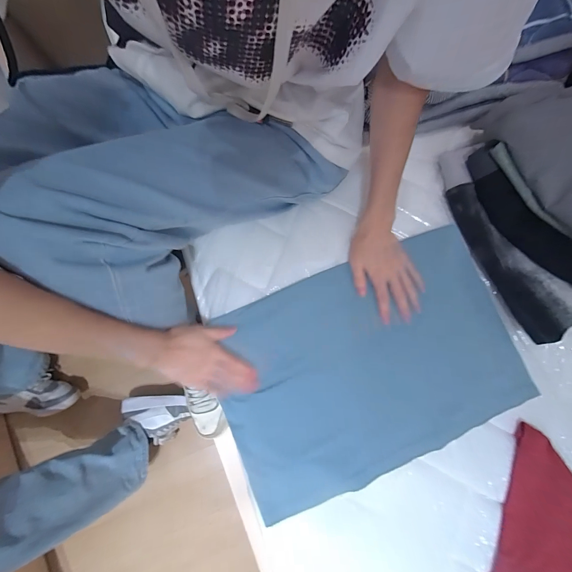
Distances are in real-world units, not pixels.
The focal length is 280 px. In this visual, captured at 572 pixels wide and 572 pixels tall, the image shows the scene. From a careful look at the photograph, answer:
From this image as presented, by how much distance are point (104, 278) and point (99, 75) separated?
0.294 meters

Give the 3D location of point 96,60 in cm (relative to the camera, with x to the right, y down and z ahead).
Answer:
(-41.7, -49.5, 60.8)

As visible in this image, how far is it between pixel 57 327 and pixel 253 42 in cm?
33.7

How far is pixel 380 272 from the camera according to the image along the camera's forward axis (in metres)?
0.461

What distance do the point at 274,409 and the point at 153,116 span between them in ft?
1.551

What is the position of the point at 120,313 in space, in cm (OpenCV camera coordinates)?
(-20.1, 3.4, 33.6)

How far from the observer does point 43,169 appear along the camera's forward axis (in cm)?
24.4

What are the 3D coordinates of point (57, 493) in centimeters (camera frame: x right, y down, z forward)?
(-48.6, 44.1, 58.8)

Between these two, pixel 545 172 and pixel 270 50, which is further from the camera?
pixel 545 172

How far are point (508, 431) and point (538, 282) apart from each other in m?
0.237

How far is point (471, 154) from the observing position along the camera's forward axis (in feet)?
1.516

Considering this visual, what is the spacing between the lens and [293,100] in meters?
0.356

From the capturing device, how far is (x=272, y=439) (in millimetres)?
435

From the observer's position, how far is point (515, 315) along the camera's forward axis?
17.49 inches

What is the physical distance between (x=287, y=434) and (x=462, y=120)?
61.0 cm

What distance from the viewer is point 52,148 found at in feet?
1.025

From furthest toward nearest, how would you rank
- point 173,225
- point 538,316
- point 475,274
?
1. point 475,274
2. point 538,316
3. point 173,225

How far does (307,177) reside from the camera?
431mm

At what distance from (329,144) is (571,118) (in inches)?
13.58

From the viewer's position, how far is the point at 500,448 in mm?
429

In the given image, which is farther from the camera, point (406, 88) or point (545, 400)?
point (545, 400)

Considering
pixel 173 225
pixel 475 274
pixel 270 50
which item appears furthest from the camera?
pixel 475 274
